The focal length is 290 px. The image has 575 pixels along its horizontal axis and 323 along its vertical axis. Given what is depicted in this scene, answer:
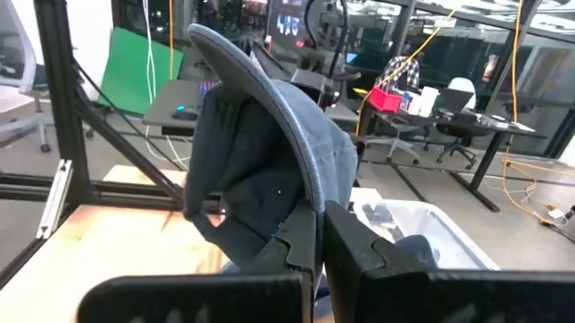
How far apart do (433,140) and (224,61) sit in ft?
14.003

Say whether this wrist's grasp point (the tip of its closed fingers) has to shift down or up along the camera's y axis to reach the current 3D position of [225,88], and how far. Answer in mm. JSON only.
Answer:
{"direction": "up", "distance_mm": 51}

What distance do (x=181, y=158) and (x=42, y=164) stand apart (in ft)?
3.489

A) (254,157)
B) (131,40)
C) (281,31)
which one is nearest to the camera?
(254,157)

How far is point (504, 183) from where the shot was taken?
3.449m

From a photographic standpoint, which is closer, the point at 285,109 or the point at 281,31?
the point at 285,109

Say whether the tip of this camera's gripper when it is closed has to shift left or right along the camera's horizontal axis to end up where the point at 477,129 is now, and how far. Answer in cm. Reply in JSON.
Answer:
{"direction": "right", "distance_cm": 153.7}

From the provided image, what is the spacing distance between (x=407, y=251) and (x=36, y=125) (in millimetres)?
3494

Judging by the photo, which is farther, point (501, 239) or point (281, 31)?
point (501, 239)

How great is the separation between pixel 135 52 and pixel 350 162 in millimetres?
3718

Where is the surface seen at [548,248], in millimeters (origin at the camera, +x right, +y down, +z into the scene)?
(2107, 719, 2376)

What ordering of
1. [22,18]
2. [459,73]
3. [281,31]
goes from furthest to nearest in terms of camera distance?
[459,73]
[22,18]
[281,31]

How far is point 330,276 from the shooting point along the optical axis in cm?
8.5

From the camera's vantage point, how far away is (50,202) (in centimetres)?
56.1

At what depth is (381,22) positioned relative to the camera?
356.6cm

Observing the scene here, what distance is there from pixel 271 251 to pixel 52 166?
2958 millimetres

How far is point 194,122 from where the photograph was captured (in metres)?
1.005

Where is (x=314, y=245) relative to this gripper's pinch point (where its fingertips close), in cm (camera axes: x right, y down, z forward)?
(-0.5, 0.2, -3.8)

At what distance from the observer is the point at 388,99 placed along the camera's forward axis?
7.388 ft

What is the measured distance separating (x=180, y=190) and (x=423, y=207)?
53.2 centimetres

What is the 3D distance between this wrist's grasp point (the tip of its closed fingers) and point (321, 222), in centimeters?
2.0

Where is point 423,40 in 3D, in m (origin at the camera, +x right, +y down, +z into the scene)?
(1.652, -1.529, 3.661)

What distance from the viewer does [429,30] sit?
362.1 centimetres

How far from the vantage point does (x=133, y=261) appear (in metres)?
0.524

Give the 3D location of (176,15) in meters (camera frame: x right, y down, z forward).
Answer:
(-1.380, -1.722, 3.406)

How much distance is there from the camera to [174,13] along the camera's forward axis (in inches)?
133.93

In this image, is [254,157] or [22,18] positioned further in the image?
[22,18]
